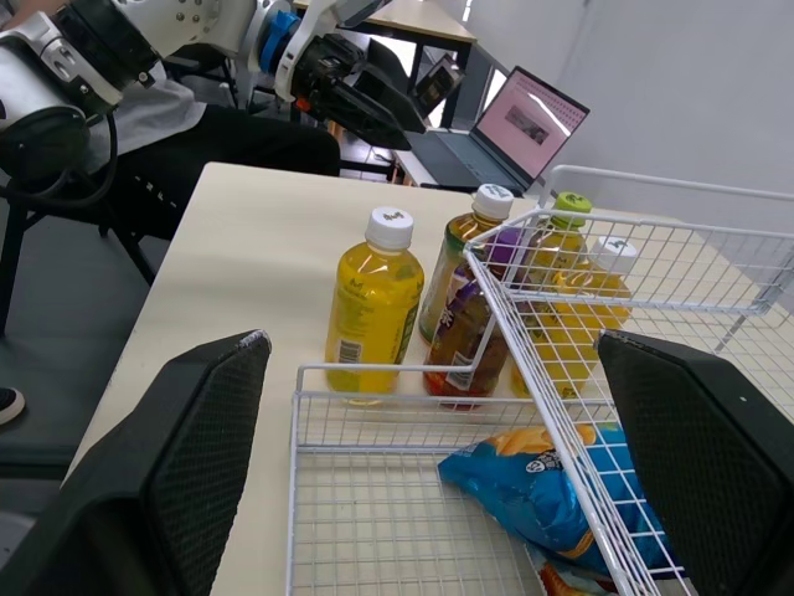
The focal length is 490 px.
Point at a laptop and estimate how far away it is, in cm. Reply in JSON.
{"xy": [530, 118], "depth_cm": 112.1}
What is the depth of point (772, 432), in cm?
6.3
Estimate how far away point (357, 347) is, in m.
0.346
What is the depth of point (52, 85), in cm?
29.9
